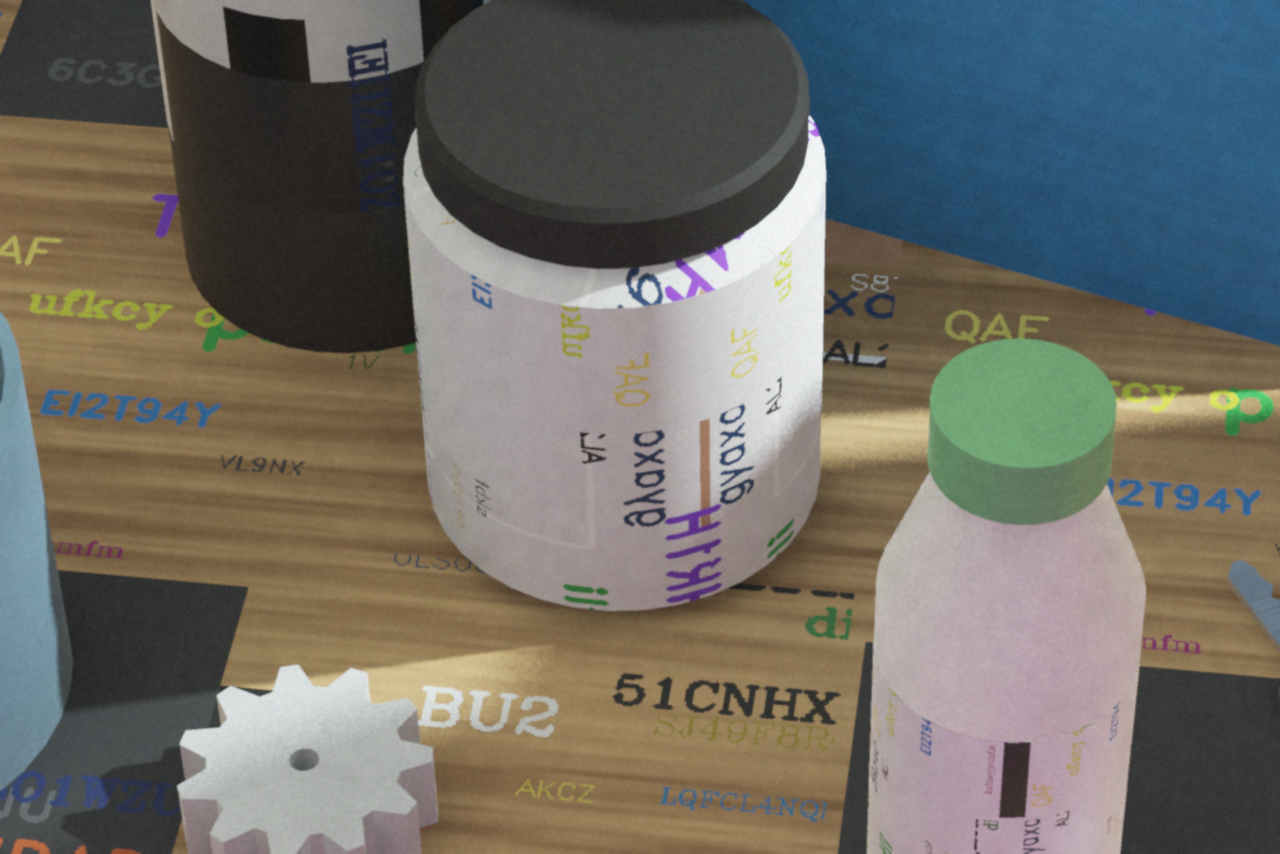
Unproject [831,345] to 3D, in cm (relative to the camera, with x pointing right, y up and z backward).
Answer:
(4.1, 1.8, -84.9)

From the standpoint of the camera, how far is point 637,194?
721 mm

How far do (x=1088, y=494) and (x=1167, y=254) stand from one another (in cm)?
22.0

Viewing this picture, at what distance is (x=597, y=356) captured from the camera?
0.737m

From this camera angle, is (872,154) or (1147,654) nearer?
(1147,654)

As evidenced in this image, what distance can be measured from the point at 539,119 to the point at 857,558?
0.410 feet

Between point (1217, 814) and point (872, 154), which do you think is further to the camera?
point (872, 154)

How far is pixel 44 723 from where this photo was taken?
76.9 cm

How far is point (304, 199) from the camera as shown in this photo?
2.690ft

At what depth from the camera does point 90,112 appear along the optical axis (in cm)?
91.0

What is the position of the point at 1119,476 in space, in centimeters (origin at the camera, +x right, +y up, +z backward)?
(10.0, -1.0, -81.9)

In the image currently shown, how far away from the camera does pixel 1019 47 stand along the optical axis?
0.822 m

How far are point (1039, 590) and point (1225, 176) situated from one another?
0.207 metres

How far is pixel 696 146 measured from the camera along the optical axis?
730 millimetres

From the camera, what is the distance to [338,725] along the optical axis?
29.52 inches

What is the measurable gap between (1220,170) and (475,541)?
175 mm

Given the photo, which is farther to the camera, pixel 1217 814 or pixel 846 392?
pixel 846 392
